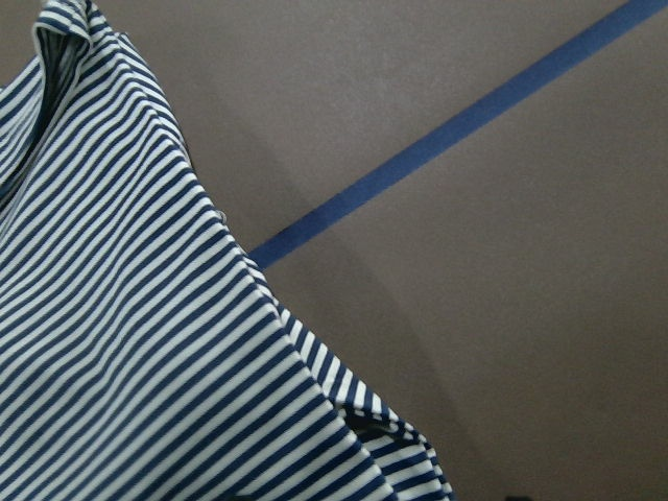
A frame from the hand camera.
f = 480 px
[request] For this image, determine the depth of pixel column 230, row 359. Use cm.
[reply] 15.0 cm
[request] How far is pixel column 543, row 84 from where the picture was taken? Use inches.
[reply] 7.4 in
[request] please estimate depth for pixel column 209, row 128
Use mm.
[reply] 219 mm
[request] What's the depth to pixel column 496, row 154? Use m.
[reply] 0.187 m
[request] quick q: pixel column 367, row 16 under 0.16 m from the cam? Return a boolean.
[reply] false
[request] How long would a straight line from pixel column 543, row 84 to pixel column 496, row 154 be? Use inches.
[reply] 1.3 in
